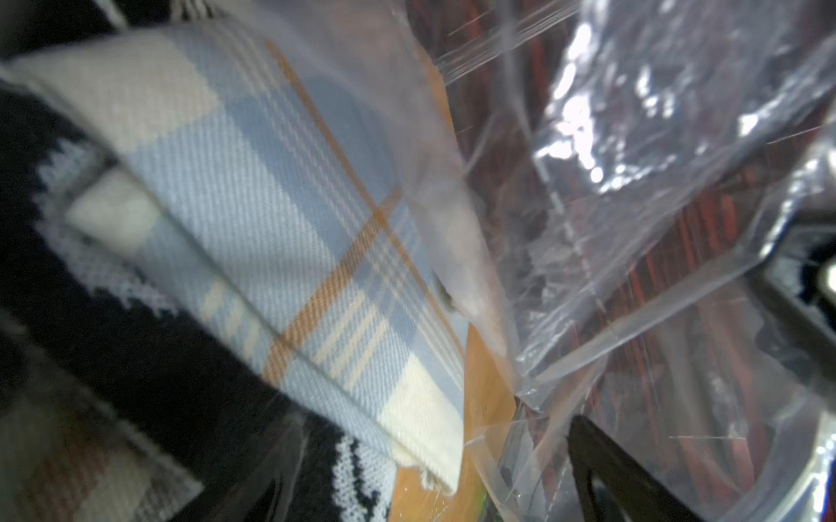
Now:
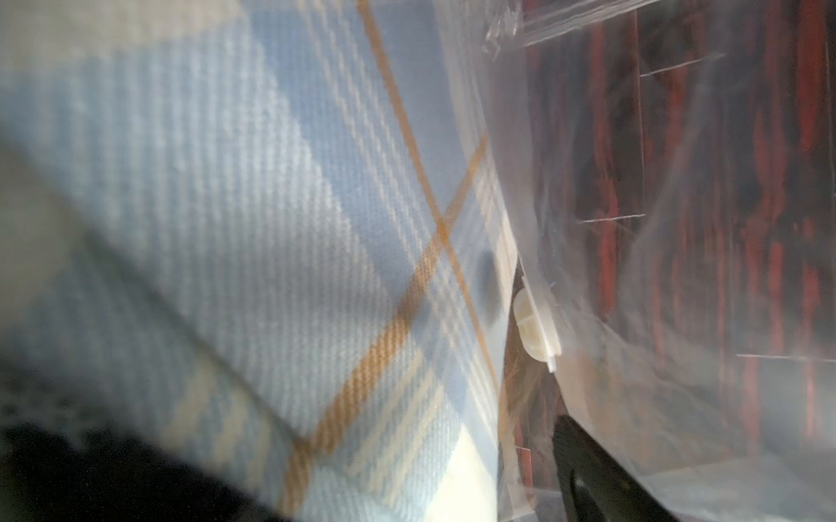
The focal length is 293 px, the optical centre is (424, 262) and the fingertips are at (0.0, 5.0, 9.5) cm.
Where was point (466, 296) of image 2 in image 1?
[409, 264]
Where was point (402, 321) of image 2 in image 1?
[344, 270]
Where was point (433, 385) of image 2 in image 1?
[377, 317]
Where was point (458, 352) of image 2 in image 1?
[404, 302]
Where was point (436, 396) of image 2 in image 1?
[382, 325]
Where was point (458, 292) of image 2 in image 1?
[400, 261]
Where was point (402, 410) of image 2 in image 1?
[352, 329]
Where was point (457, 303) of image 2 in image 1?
[400, 268]
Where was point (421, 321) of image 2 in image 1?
[362, 273]
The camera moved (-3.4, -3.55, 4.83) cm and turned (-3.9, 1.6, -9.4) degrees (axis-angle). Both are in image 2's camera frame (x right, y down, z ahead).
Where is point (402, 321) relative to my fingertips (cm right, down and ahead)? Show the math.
Same point in image 1: (344, 270)
Lens distortion: small
With the camera's turn undone = (344, 270) rotated by (3.9, -1.6, 9.4) degrees = (336, 236)
Disparity in y = 236 - 321 = -85 px
Pixels from centre = 236 - 262 = -26 px
Depth = (focal length * move down - pixels from centre * move ahead) / disparity = (293 * (-3.55) - (-26) * 4.83) / (-85) = (-1040.15 - (-125.58)) / (-85) = -914.57 / (-85) = 10.8 cm
Right of the camera: about -0.8 cm
Down from the camera: about 2.0 cm
From the fingertips = (right, down, depth) - fingertips = (-0.8, 2.0, 10.8) - (0.0, 5.0, 9.5) = (-0.8, -3.0, 1.3) cm
Between the fingers? no
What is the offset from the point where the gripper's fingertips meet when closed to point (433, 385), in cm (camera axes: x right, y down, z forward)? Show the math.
Same point in image 1: (377, 317)
Lens distortion: small
With the camera's turn undone = (377, 317) rotated by (3.9, -1.6, 9.4) degrees = (362, 288)
Disparity in y = 288 - 385 = -97 px
Pixels from centre = 288 - 262 = 26 px
Depth = (focal length * move down - pixels from centre * move ahead) / disparity = (293 * (-3.55) - 26 * 4.83) / (-97) = (-1040.15 - 125.58) / (-97) = -1165.73 / (-97) = 12.0 cm
Right of the camera: about 0.4 cm
Down from the camera: about 4.8 cm
From the fingertips = (right, down, depth) - fingertips = (0.4, 4.8, 12.0) - (0.0, 5.0, 9.5) = (0.4, -0.2, 2.5) cm
Between the fingers? no
